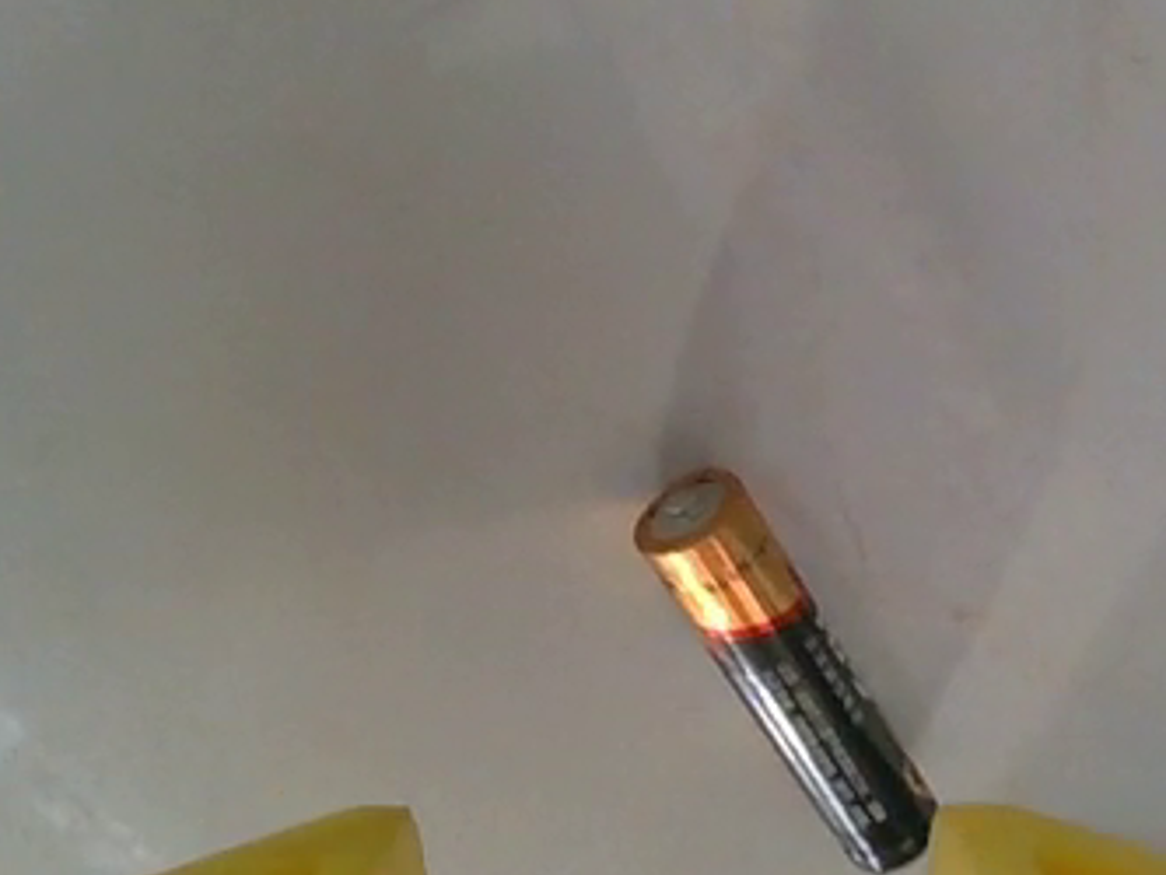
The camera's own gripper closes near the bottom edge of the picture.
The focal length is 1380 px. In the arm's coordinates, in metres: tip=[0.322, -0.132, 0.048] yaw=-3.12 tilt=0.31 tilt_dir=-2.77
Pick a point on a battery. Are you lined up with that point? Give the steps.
Battery: at (789, 677)
Going straight down, the gripper lands at: (565, 630)
Gap right in the picture ≈ 0.017 m
Gap up in the picture ≈ -0.002 m
Picture right, in the arm's axes = (cos(yaw), sin(yaw)) = (cos(-3.12), sin(-3.12)) = (-1.000, -0.022)
Picture up, in the arm's axes = (-sin(yaw), cos(yaw)) = (0.022, -1.000)
Move = gap right × picture right + gap up × picture up = 0.017 × (-1.000, -0.022) + (-0.002) × (0.022, -1.000) = (-0.017, 0.002) m
Target = tip + move = (0.322, -0.132) + (-0.017, 0.002) = (0.305, -0.130) m
Distance to move = √((-0.017)² + 0.002²) = 0.017 m
Lined up (within 0.02 m)? 0.017 < 0.02, so yes
